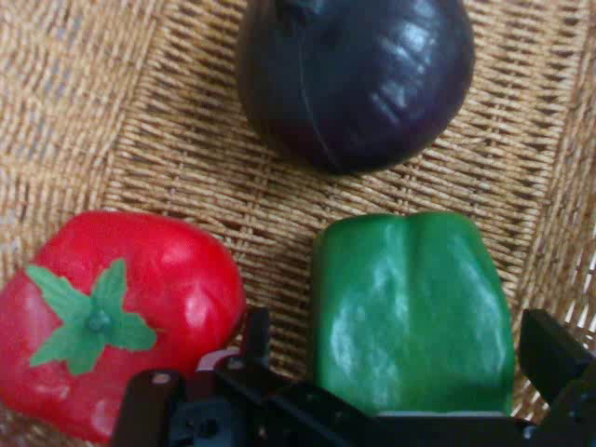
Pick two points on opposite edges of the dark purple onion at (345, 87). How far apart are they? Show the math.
True span ≈ 7.7 cm
Edge pixels: (238, 87), (468, 87)
Apparent span = 468 - 238 = 230 px
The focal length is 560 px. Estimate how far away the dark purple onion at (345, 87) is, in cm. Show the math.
Depth = focal length * true span / apparent span = 560 * 7.7 / 230 = 18.7 cm
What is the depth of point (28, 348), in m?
0.163
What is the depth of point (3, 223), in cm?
21.0
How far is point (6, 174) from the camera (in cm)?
21.0
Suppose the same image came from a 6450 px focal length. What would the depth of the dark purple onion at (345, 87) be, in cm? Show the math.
Depth = focal length * true span / apparent span = 6450 * 7.7 / 230 = 215.9 cm
